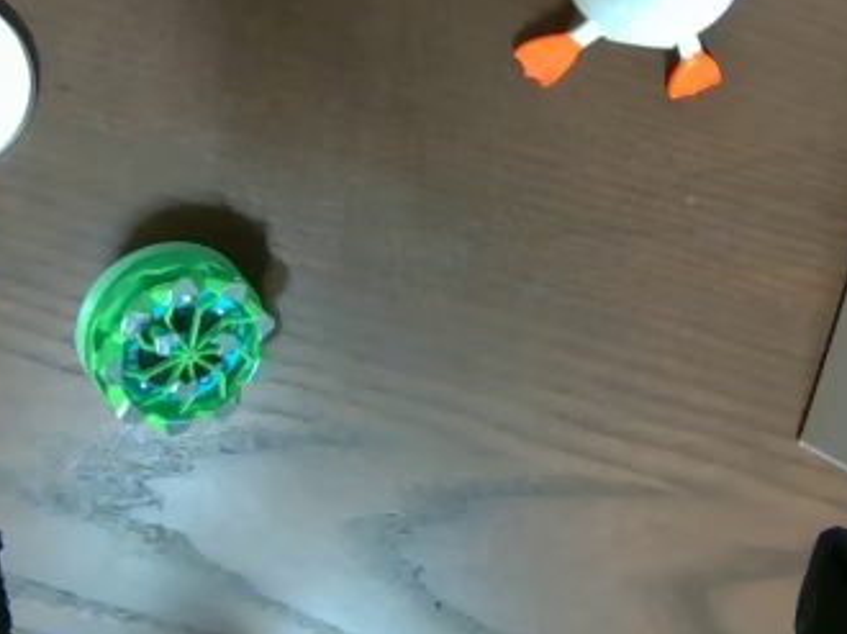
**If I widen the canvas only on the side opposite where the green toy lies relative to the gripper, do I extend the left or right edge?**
Right

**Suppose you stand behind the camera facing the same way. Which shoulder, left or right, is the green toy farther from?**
Right

